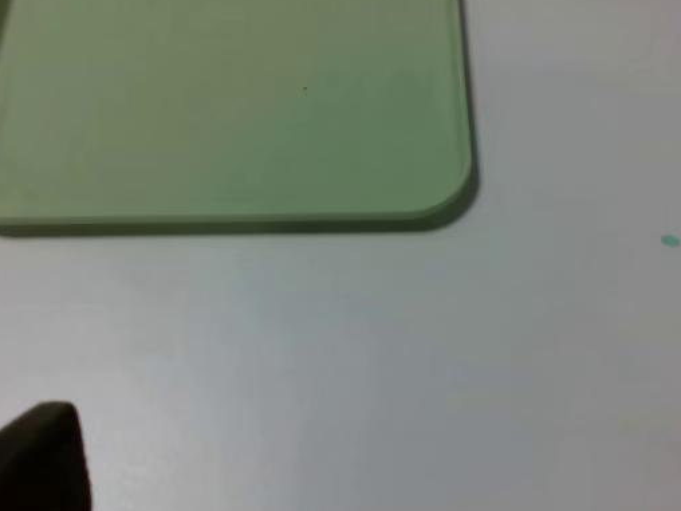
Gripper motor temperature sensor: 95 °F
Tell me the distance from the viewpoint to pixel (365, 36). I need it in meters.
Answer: 0.459
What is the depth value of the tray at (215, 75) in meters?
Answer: 0.450
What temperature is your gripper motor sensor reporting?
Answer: My gripper motor temperature sensor reports 95 °F.
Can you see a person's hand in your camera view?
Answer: No, there is no person's hand in view.
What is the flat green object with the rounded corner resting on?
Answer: It is resting on a pale, whitish surface.
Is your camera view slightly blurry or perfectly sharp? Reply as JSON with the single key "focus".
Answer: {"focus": "slightly blurry"}
